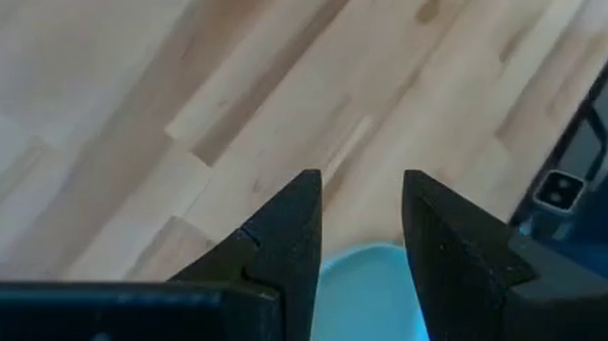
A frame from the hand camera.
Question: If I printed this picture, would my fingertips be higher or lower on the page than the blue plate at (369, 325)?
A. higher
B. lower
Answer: A

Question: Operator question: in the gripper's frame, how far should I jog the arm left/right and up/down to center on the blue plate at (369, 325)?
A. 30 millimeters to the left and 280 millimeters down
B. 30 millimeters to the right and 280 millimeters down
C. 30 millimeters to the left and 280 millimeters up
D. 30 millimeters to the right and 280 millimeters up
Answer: B

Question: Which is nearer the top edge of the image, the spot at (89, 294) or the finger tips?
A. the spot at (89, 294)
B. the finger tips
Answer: B

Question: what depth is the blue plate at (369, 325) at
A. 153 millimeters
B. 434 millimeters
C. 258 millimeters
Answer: B

